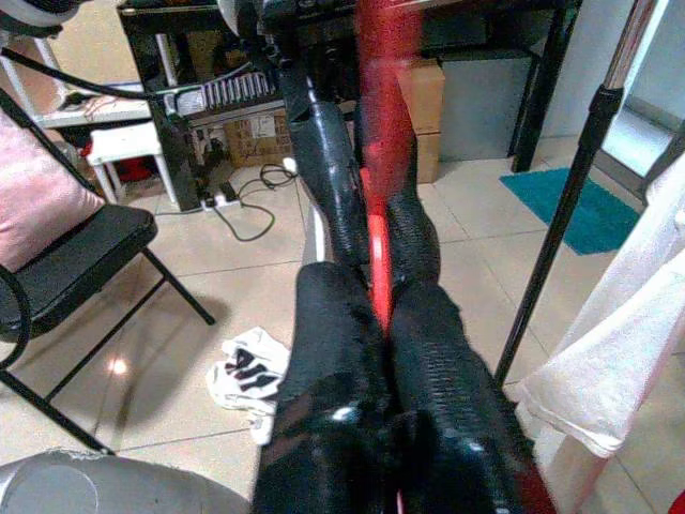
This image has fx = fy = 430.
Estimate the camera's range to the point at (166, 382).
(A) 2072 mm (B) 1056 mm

B

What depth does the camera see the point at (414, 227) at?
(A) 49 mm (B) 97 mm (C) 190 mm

B

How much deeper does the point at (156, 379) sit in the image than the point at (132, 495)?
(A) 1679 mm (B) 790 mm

B

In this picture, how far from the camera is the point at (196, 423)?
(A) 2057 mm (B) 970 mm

B

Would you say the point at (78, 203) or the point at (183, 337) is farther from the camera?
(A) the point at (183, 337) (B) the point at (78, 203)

A

